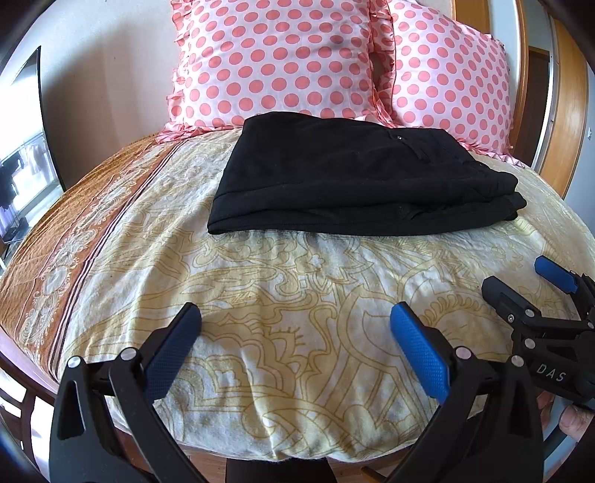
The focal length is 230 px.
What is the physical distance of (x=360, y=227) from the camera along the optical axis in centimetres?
15.8

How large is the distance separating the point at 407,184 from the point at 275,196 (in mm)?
100

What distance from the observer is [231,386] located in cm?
8.8

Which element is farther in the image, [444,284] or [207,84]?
[207,84]

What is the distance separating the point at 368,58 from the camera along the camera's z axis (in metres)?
0.369

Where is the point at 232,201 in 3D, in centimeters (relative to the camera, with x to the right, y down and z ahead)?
(-4.8, -3.1, 16.4)

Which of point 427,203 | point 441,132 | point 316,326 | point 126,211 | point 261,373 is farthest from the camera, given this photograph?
point 441,132

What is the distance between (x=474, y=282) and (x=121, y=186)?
0.421 meters

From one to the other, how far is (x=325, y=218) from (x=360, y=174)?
0.073 m

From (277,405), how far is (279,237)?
0.372ft

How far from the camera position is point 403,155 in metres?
0.223

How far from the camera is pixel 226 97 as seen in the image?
0.378 m

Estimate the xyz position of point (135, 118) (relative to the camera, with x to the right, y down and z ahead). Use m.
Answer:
(-0.493, -0.382, 0.493)

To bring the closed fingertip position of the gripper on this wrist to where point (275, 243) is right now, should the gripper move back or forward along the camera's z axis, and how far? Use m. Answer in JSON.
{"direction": "forward", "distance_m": 0.031}

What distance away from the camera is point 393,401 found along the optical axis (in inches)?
3.13

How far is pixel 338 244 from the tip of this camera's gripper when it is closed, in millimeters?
53

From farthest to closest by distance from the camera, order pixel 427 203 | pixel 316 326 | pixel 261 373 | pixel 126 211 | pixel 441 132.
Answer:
pixel 441 132 > pixel 126 211 > pixel 427 203 > pixel 316 326 > pixel 261 373

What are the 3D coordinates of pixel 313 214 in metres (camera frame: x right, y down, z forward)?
(0.012, -0.019, 0.158)

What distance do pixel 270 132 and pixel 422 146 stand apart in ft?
0.642

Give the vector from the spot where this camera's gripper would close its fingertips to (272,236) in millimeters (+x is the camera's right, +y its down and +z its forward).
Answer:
(-17, -39, 36)

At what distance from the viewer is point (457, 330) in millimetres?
102

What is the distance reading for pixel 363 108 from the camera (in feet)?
1.335

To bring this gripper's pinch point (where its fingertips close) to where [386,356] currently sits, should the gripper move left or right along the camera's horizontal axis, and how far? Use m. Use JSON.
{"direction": "right", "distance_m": 0.045}

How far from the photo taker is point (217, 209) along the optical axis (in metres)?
0.163

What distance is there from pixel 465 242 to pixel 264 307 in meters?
0.174

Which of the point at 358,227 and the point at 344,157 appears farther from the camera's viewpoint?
the point at 344,157

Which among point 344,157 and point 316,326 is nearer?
point 316,326
